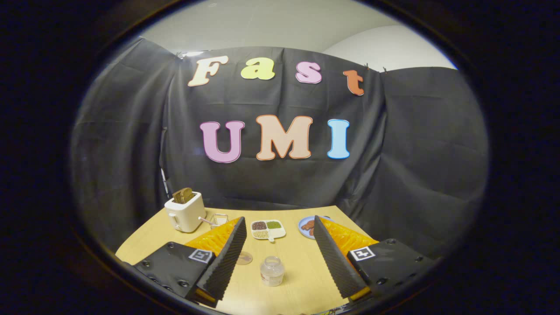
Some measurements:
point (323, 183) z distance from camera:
36.8 in
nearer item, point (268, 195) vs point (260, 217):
point (260, 217)
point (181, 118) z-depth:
32.0 in
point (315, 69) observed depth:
31.8 in
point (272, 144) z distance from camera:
34.8 in
